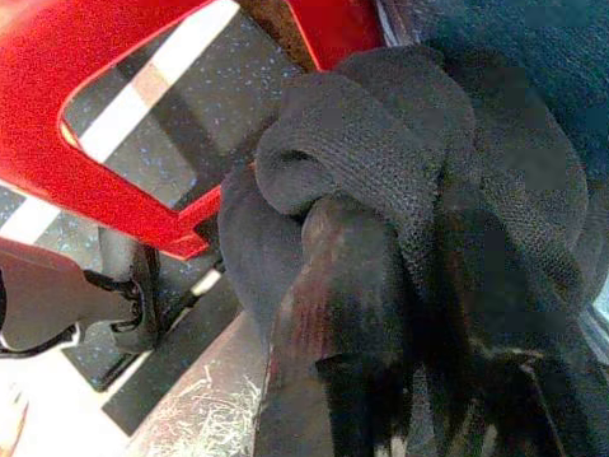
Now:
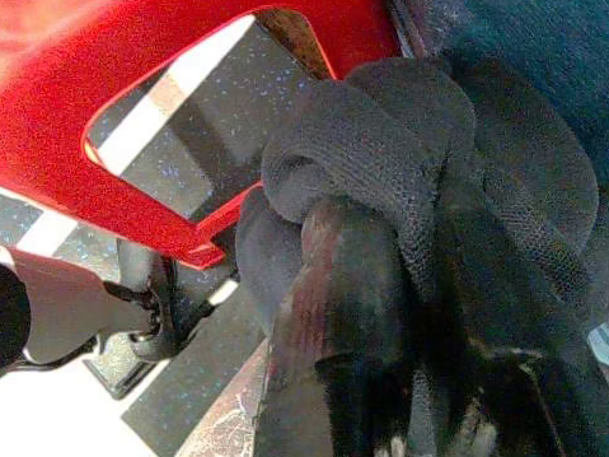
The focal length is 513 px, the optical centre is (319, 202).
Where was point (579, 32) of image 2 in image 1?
[554, 10]
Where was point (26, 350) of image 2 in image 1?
[1, 337]
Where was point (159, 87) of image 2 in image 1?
[142, 75]
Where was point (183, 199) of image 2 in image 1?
[166, 188]
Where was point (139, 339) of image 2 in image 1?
[120, 329]
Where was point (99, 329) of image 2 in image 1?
[79, 317]
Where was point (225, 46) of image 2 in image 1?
[209, 35]
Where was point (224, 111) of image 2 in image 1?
[208, 100]
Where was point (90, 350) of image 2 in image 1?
[69, 339]
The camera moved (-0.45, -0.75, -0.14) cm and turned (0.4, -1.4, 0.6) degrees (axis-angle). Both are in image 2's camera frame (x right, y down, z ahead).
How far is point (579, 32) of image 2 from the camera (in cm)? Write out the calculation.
Match in image 1: (554, 10)
Lens distortion: small
Corrected for the turn = (554, 10) rotated by (-0.4, 1.4, -0.6) degrees = (567, 9)
Parallax in y = 9 − 32 = -23 px
Pixels from centre = 9 − 202 = -193 px
Depth = (focal length × move down − pixels from centre × move ahead) / parallax = (513 × (-0.75) − (-193) × (-0.14)) / (-23) = (-384.75 − 27.02) / (-23) = -411.77 / (-23) = 17.9 cm
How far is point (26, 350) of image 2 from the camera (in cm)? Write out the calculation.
Match in image 1: (1, 337)
Lens distortion: small
Corrected for the turn = (1, 337) rotated by (-0.4, 1.4, -0.6) degrees = (19, 342)
Parallax in y = 342 − 350 = -8 px, too small to triangulate
Depth by eye ≈ 40.0 cm
